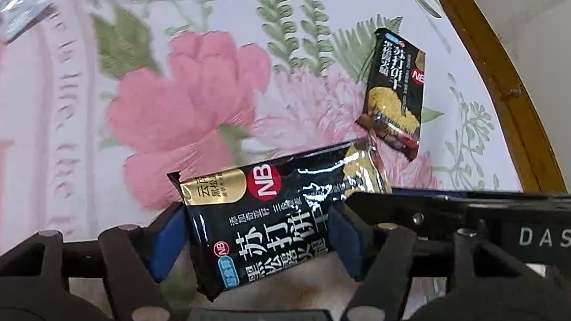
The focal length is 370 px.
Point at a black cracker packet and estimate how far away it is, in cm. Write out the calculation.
Position in the image: (257, 218)
Edge pixels: (272, 160), (299, 263)
Span in pixels = sqrt((299 - 272)**2 + (263 - 160)**2) = 106 px
True span ~ 4.9 cm
Distance = focal length * true span / span in pixels = 370 * 4.9 / 106 = 17.1 cm
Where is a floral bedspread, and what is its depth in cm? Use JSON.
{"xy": [64, 128], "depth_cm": 20.8}
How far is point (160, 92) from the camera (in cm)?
24.2
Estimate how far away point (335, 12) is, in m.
0.346
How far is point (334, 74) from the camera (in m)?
0.304
